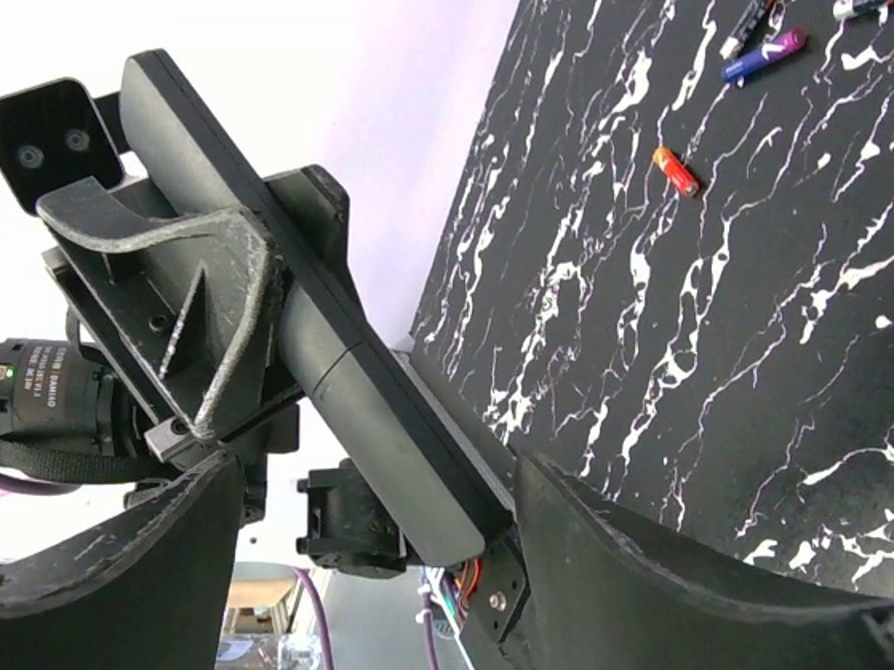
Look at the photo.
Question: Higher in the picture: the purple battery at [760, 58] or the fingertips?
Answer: the purple battery at [760, 58]

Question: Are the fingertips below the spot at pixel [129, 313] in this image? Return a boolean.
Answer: true

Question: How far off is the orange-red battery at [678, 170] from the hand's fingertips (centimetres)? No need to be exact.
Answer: ~33 centimeters

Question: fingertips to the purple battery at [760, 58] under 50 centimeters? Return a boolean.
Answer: true

